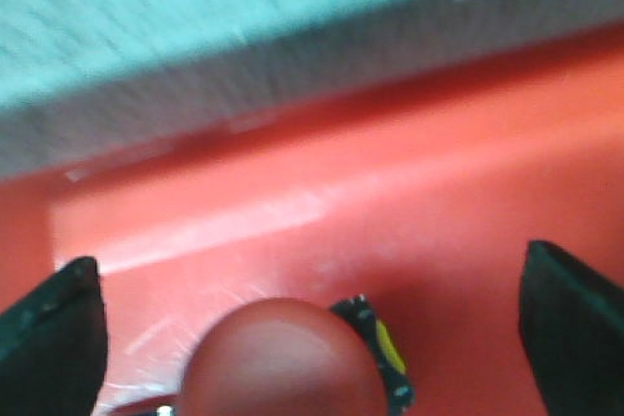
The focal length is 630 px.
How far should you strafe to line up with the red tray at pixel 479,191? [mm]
right: 46
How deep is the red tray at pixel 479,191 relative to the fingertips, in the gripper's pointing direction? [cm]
6.0
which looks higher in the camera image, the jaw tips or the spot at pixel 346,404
the jaw tips
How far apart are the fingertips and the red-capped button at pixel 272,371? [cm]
1.8
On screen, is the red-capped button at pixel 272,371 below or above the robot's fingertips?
below
